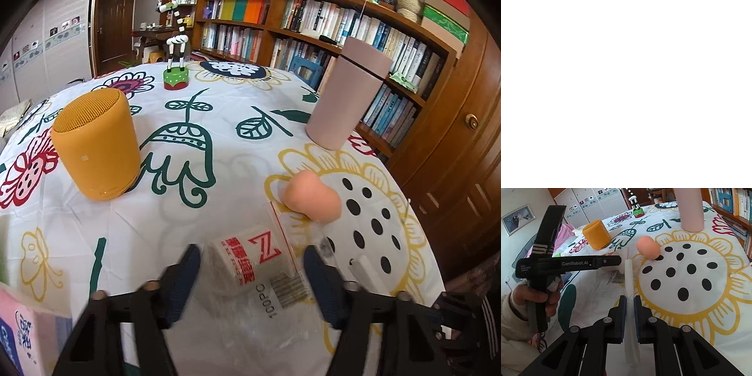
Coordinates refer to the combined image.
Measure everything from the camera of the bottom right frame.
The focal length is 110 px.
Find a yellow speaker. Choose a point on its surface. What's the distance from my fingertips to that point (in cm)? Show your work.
Where the fingertips would meet: at (632, 300), depth ≈ 12.9 cm
Yellow speaker: at (596, 237), depth ≈ 30.1 cm
Ahead = object depth - fingertip depth = 30.1 - 12.9 = 17.2 cm
Right of the fingertips ≈ -10.1 cm
Down from the fingertips ≈ -13.2 cm
Distance = sqrt(ahead^2 + right^2 + down^2) = sqrt(17.2^2 + (-10.1)^2 + (-13.2)^2) = 23.9 cm
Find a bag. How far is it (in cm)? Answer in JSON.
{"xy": [616, 277], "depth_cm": 21.4}
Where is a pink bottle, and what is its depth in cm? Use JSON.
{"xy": [687, 200], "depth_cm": 17.4}
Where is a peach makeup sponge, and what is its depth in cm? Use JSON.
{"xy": [648, 248], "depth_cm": 19.7}
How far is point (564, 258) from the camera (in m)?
0.113
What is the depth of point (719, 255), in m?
0.148
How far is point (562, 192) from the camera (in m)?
2.557
